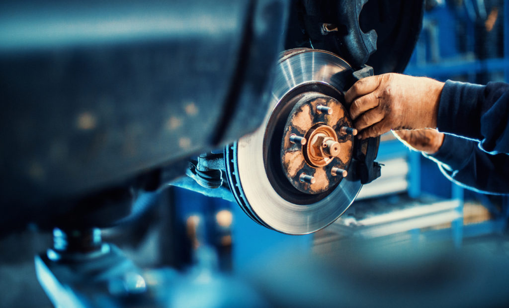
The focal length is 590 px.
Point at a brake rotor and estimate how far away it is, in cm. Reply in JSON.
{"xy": [298, 148], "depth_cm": 89.9}
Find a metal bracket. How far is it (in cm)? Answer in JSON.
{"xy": [365, 145], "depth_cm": 100.3}
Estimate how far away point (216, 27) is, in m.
0.611
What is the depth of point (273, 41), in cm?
64.8
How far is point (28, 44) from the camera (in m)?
0.531
